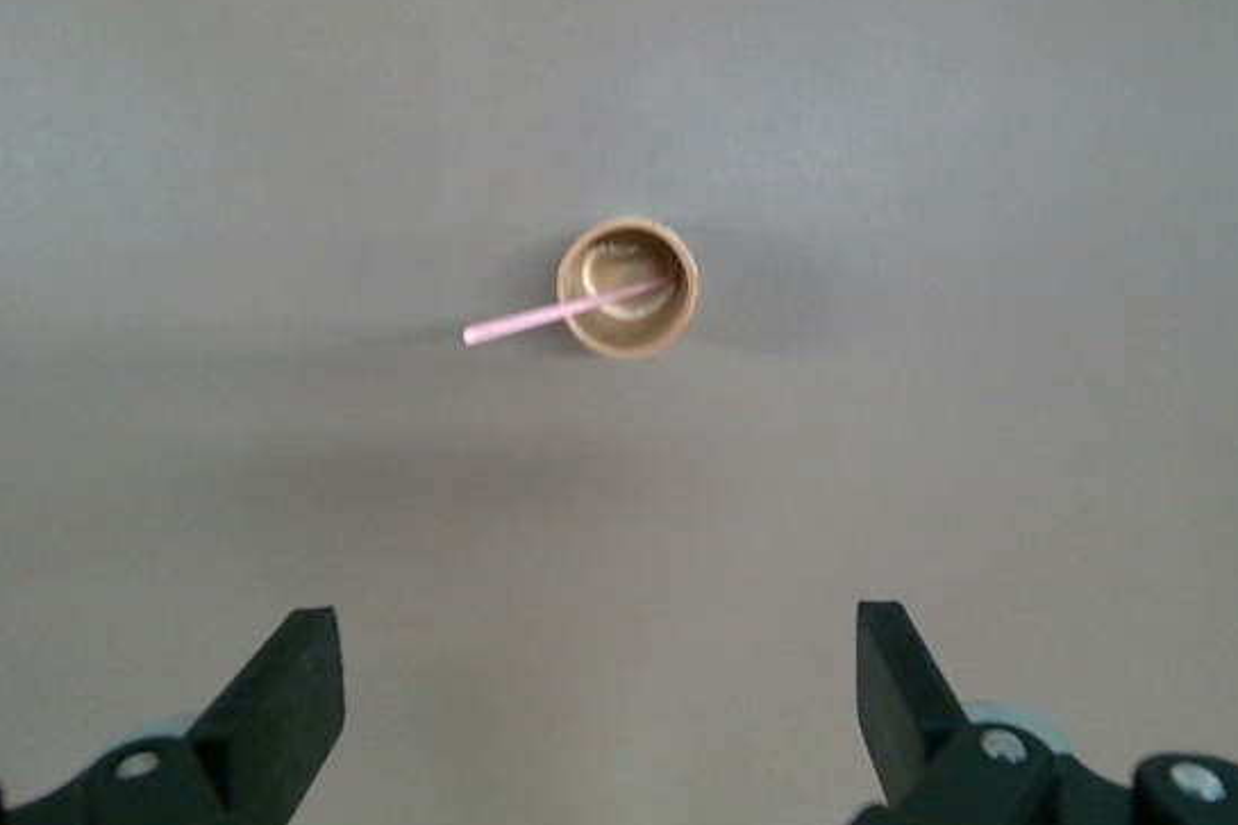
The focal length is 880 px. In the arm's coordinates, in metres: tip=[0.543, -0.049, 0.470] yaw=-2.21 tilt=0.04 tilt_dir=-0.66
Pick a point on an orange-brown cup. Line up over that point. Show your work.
Orange-brown cup: at (623, 251)
Spot straight below the gripper: (633, 352)
Gap right in the image: about -0.007 m
Gap up in the image: about 0.061 m
Image right, in the arm's axes = (cos(yaw), sin(yaw)) = (cos(-2.21), sin(-2.21)) = (-0.597, -0.803)
Image up, in the arm's axes = (-sin(yaw), cos(yaw)) = (0.803, -0.597)
Move = gap right * image right + gap up * image up = -0.007 * (-0.597, -0.803) + 0.061 * (0.803, -0.597) = (0.053, -0.031) m
New position = tip + move = (0.543, -0.049) + (0.053, -0.031) = (0.596, -0.080) m
Length of the move = sqrt(0.053^2 + (-0.031)^2) = 0.061 m
Already lined up (within 0.02 m)? 0.061 >= 0.02, so no
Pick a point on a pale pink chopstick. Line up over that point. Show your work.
Pale pink chopstick: at (507, 319)
Spot straight below the gripper: (633, 352)
Gap right in the image: about -0.084 m
Gap up in the image: about 0.017 m
Image right, in the arm's axes = (cos(yaw), sin(yaw)) = (cos(-2.21), sin(-2.21)) = (-0.597, -0.803)
Image up, in the arm's axes = (-sin(yaw), cos(yaw)) = (0.803, -0.597)
Move = gap right * image right + gap up * image up = -0.084 * (-0.597, -0.803) + 0.017 * (0.803, -0.597) = (0.064, 0.057) m
New position = tip + move = (0.543, -0.049) + (0.064, 0.057) = (0.607, 0.008) m
Length of the move = sqrt(0.064^2 + 0.057^2) = 0.086 m
Already lined up (within 0.02 m)? 0.086 >= 0.02, so no
